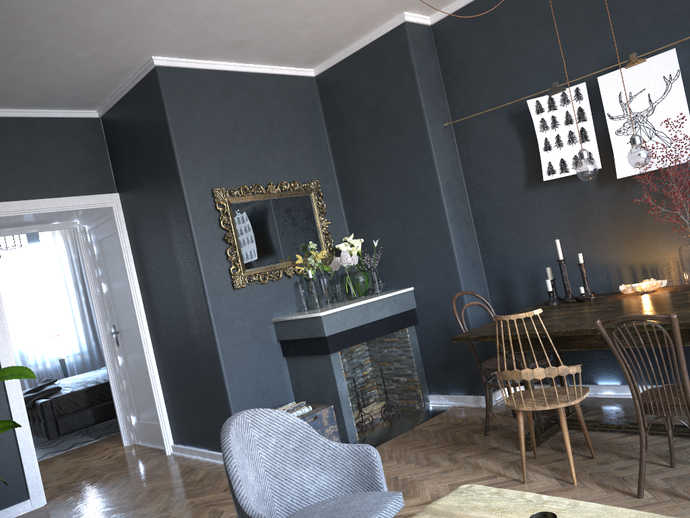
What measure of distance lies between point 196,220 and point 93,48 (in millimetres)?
1303

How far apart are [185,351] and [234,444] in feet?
9.13

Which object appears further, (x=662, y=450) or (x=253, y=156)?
(x=253, y=156)

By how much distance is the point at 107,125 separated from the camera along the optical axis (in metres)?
5.05

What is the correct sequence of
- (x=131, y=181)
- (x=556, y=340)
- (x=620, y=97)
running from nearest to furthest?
(x=556, y=340) → (x=620, y=97) → (x=131, y=181)

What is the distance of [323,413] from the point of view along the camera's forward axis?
4.10 metres

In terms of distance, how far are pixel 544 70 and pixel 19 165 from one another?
398 centimetres

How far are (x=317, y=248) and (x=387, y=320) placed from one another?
2.88ft

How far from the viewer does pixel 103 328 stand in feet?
19.0

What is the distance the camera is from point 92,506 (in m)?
4.15

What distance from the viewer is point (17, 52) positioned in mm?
3744

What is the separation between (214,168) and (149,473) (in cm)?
241

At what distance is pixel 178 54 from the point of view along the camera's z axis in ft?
14.1

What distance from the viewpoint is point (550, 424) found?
363 centimetres

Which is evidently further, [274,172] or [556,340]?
[274,172]

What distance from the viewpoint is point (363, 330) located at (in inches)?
176

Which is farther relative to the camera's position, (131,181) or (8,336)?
(131,181)

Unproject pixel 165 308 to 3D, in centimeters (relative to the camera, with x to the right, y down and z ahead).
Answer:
(-145, 32, 481)

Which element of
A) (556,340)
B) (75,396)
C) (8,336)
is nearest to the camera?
(556,340)

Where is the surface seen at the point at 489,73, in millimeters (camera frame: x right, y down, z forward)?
(1057, -1427, 4368)

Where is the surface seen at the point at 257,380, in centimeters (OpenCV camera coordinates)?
(-65, 84, 448)

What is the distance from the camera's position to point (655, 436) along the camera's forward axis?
322 cm

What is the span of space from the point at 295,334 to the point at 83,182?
223cm
